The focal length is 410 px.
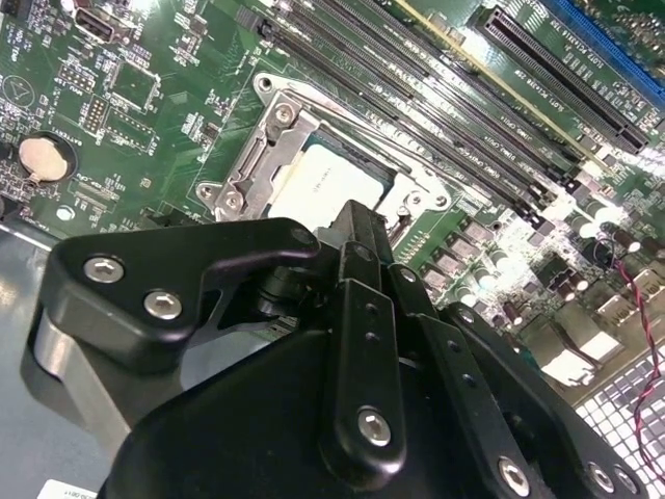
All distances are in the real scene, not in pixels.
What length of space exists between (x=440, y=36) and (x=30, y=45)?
6.45 inches

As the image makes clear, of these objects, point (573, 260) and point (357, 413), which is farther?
point (573, 260)

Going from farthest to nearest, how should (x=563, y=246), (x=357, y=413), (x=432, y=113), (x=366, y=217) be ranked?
1. (x=563, y=246)
2. (x=432, y=113)
3. (x=366, y=217)
4. (x=357, y=413)

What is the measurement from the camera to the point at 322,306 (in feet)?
0.34

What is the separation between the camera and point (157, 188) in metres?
0.19

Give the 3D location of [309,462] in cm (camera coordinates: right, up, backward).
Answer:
(-0.3, -3.2, -6.1)

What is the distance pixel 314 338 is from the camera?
8.6 centimetres

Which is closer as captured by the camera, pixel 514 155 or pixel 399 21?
pixel 399 21

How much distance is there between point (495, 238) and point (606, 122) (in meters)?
0.07

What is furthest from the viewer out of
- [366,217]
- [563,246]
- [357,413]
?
[563,246]

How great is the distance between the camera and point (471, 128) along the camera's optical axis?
0.18 metres

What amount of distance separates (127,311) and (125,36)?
0.14 meters

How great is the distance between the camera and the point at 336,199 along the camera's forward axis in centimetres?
18.6

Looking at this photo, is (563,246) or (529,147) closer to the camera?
(529,147)

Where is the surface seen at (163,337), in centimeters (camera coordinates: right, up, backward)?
(-2.7, -1.5, -6.6)

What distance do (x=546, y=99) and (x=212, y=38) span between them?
0.14m

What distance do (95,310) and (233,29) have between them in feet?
0.45

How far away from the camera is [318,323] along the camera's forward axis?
10.0cm

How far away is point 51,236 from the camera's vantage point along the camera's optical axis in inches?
8.08

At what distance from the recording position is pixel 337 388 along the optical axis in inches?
2.65

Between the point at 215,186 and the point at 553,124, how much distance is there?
155mm

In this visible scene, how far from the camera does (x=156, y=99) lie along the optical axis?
6.84 inches

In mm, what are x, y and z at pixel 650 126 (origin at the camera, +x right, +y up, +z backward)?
(142, 54, -180)
